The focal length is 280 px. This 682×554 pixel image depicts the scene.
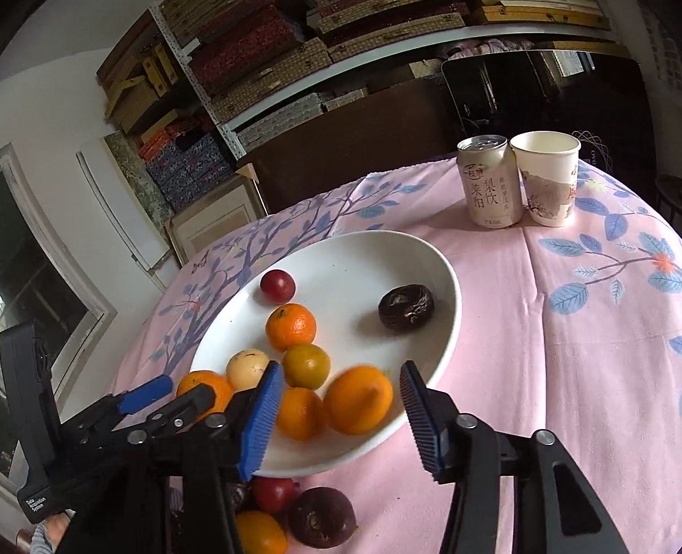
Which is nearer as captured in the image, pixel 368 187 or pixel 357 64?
pixel 368 187

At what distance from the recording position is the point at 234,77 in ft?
2.686

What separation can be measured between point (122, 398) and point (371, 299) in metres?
0.242

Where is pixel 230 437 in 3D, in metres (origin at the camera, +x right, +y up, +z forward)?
(-0.033, -0.047, 0.069)

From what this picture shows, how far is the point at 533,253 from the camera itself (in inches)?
8.20

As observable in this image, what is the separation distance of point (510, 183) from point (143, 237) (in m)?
1.579

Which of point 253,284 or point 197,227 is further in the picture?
point 197,227

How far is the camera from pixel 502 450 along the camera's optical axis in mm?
59

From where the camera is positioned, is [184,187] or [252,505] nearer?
[252,505]

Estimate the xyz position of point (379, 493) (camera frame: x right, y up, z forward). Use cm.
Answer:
(2.3, -12.6, 12.6)

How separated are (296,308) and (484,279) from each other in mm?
161

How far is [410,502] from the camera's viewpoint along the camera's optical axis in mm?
115

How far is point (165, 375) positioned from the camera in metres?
0.208

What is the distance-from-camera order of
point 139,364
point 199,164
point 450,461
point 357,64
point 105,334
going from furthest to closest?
point 199,164, point 105,334, point 357,64, point 139,364, point 450,461

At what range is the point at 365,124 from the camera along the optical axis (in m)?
0.937

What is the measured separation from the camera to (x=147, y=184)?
1259mm

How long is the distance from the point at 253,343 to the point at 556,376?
10.69 inches

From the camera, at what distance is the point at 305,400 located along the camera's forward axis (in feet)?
0.524

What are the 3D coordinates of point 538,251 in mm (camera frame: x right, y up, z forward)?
(177, 26, 206)

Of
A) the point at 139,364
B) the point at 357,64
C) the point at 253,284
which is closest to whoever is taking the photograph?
the point at 253,284

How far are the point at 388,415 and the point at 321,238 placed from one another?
0.301 m

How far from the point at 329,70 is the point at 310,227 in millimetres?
809

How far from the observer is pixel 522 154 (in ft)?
0.643
